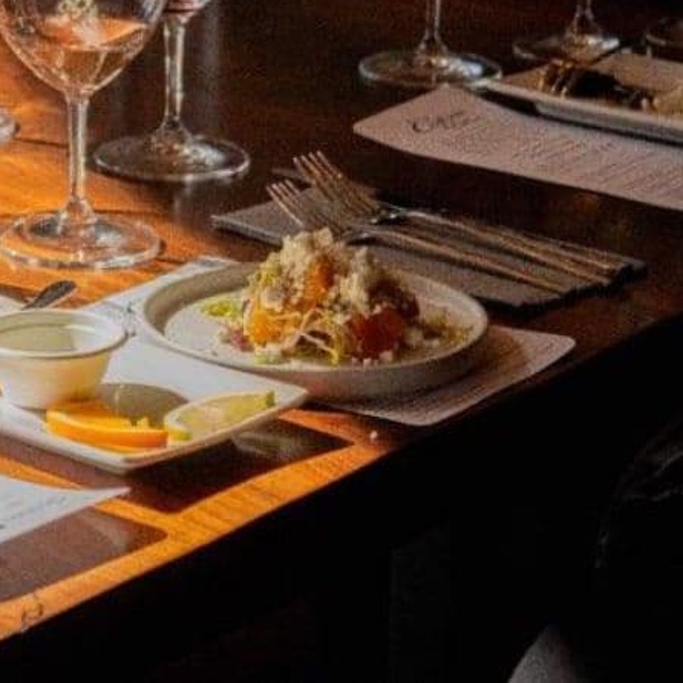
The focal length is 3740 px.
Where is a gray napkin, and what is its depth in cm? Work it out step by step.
Pixel: (420, 265)
Edge pixels: (212, 216), (640, 265)
Apparent size = √((640 - 212)² + (265 - 216)²) = 431 px
Actual size ≈ 20.1 cm
Depth = focal length · actual size / apparent size = 3740 · 20.1 / 431 = 174.4 cm
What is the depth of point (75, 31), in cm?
174.0
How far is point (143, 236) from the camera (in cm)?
179.3
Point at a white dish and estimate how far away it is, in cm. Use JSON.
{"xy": [123, 385], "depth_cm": 158.0}
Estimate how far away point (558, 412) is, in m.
1.62
